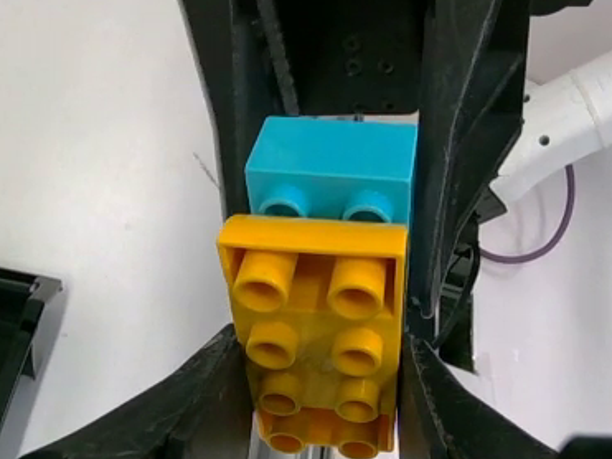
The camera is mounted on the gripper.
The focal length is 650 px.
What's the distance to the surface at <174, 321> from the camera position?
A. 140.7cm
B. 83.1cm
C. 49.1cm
C.

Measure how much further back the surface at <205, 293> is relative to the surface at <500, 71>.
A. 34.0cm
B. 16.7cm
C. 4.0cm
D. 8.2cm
A.

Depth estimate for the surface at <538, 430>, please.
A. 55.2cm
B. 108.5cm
A.

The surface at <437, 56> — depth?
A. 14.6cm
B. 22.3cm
A.

